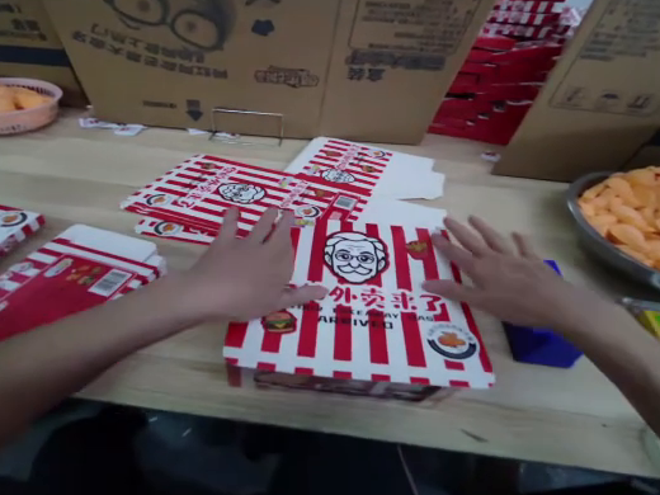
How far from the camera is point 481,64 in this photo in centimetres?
75.6

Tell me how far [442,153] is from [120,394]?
759 millimetres

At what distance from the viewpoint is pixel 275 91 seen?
2.268 ft

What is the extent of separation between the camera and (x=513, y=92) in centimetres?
79.8

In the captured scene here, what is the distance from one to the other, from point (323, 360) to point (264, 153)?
22.28 inches

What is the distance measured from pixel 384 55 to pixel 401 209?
0.348 meters

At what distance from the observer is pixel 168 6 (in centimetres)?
52.5

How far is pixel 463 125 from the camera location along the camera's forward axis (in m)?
0.888

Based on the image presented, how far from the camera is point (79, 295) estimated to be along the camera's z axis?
435 millimetres

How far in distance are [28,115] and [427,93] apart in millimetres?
759

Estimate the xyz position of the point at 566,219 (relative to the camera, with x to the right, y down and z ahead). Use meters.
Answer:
(0.395, -0.071, 0.698)

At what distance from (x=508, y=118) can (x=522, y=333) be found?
652 millimetres

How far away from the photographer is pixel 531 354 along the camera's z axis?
48.9 centimetres

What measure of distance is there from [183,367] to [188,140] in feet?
1.877

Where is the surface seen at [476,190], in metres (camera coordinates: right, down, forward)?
(0.262, -0.142, 0.725)

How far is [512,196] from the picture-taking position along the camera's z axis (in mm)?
721

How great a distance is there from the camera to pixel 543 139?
70.9cm

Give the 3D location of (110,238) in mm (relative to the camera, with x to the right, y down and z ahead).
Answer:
(-279, -18, 495)
